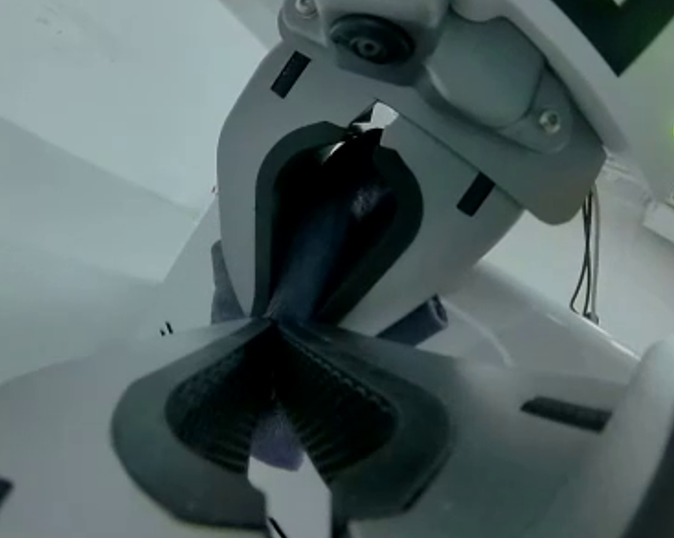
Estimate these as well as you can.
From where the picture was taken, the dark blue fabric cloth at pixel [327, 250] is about 121 millimetres away.
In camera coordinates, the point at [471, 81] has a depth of 72 millimetres.
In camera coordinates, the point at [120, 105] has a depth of 464 millimetres.
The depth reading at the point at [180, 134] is 626 millimetres.
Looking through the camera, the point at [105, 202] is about 456 millimetres away.
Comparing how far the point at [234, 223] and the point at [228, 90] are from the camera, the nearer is the point at [234, 223].
